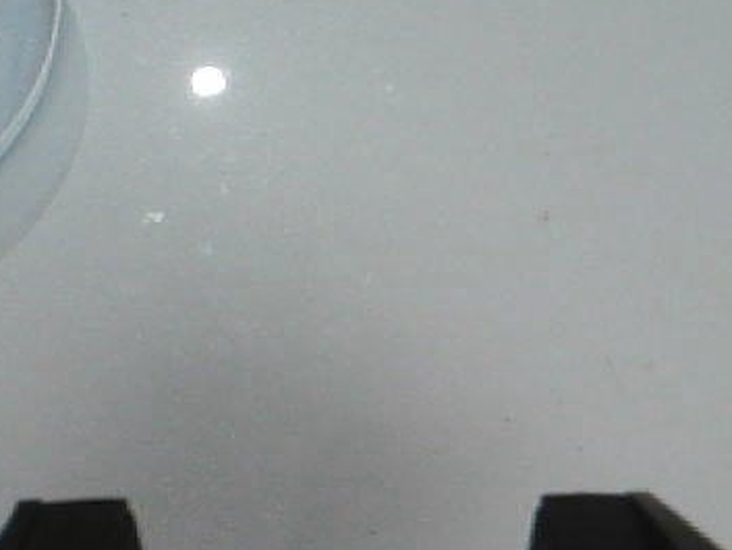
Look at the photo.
### Do you think the point at (625,486) or the point at (100,52) is closer to the camera?
the point at (625,486)

### Estimate the true distance between the point at (415,387) and the point at (625,486).
7.4 centimeters

### If you stretched a string from the point at (79,301) straight to the point at (575,142), how long would it be?
18.9 centimeters

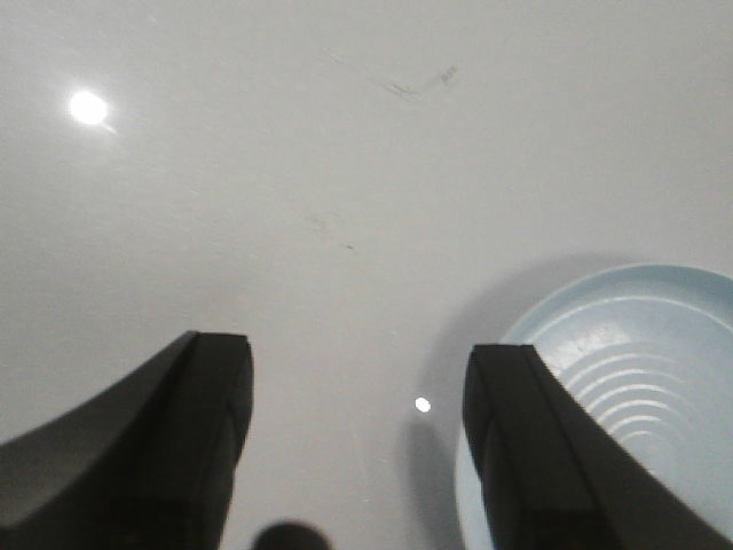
### Estimate the true distance between the point at (596,368) and the point at (47,164).
26.3 centimeters

### If you stretched a string from the point at (488,289) straight to the point at (567,334), how long would it be?
4.2 centimeters

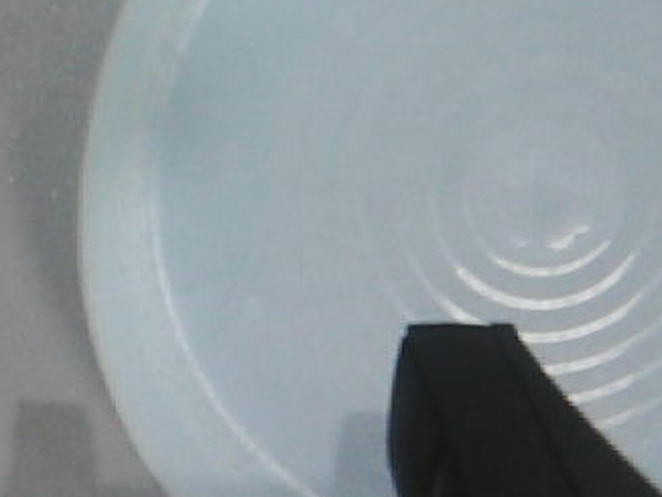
### Estimate the true distance between the point at (652,345) and the point at (236,329).
8.8 centimeters

### If you stretched a string from the point at (321,287) straight to the point at (61,327), how long would it be?
5.4 centimeters

